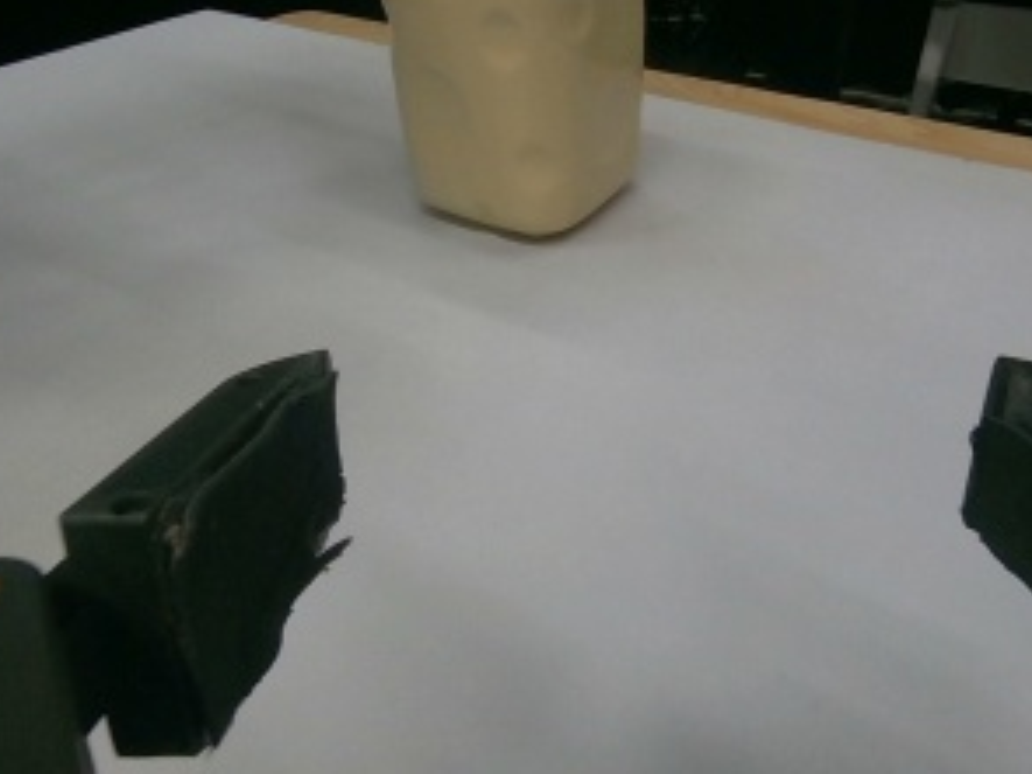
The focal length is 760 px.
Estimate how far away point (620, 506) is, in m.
0.204
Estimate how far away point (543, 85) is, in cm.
27.0
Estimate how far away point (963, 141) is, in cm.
43.1
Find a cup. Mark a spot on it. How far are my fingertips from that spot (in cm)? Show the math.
Where the fingertips would meet: at (636, 397), depth ≈ 11.2 cm
Cup: at (516, 82), depth ≈ 26.9 cm
Forward = object depth − fingertip depth = 26.9 − 11.2 = 15.7 cm
Right of the fingertips ≈ -3.0 cm
Down from the fingertips ≈ -10.2 cm
Distance = √(forward² + right² + down²) = √(15.7² + (-3.0)² + (-10.2)²) = 19.0 cm
